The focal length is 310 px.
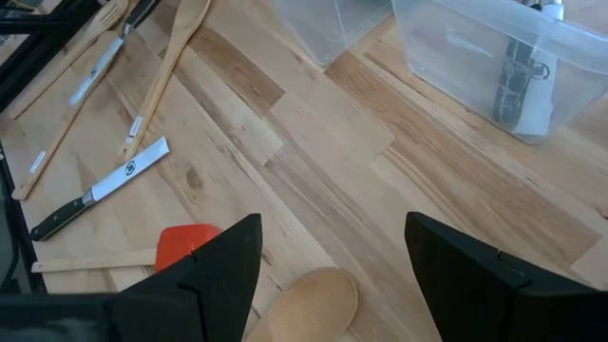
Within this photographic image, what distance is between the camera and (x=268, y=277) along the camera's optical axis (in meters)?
0.313

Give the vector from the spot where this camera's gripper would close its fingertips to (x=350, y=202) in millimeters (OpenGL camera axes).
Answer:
(30, -13, -197)

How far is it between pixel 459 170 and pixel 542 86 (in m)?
0.108

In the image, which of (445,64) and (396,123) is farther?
(396,123)

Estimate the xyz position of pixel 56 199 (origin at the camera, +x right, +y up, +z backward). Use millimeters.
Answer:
(-380, -44, -457)

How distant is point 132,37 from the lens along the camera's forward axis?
0.511 metres

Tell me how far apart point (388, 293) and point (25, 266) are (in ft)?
1.628

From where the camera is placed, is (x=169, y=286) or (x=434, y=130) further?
(x=434, y=130)

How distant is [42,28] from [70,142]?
9.52 inches

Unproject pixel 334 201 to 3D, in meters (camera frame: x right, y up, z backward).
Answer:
(0.026, -0.031, -0.312)

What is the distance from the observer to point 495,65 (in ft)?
0.659

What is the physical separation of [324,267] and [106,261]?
28.5 cm

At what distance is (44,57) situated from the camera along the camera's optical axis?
57.7 centimetres

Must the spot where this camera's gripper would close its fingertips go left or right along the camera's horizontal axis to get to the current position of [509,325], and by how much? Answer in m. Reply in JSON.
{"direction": "right", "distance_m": 0.029}

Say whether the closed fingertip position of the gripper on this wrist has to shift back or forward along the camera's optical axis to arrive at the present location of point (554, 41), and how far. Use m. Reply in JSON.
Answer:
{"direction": "forward", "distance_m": 0.034}

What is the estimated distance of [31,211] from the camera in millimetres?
469

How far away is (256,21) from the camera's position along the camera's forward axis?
1.393ft

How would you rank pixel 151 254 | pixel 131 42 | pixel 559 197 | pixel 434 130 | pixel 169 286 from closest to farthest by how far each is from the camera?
1. pixel 169 286
2. pixel 559 197
3. pixel 434 130
4. pixel 151 254
5. pixel 131 42

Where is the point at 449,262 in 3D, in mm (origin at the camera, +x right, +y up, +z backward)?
(36, -24, -79)

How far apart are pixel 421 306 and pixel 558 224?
0.419ft

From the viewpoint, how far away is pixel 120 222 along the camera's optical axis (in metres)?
0.401

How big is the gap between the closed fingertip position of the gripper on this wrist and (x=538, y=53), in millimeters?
140

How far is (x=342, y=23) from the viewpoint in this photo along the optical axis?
0.373 metres

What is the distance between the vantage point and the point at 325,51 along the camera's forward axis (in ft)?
1.212

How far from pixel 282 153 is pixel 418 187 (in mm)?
150

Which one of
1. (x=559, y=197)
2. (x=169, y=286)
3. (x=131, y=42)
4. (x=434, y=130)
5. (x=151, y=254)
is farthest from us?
(x=131, y=42)
